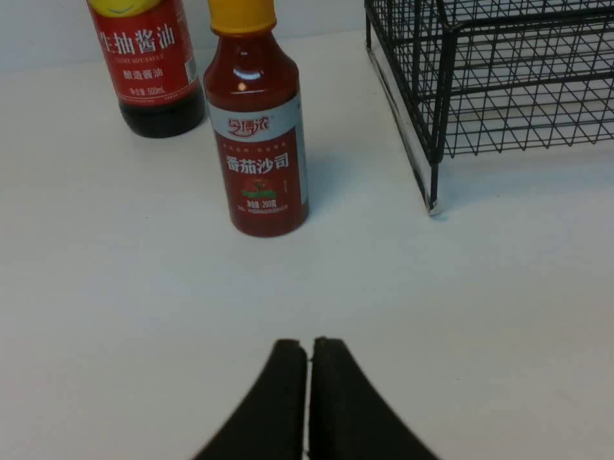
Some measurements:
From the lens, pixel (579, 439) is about 9.9 inches away.
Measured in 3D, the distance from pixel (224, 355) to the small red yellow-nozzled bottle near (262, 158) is 4.2 inches.
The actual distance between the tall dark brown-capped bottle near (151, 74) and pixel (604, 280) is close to 12.5 inches.
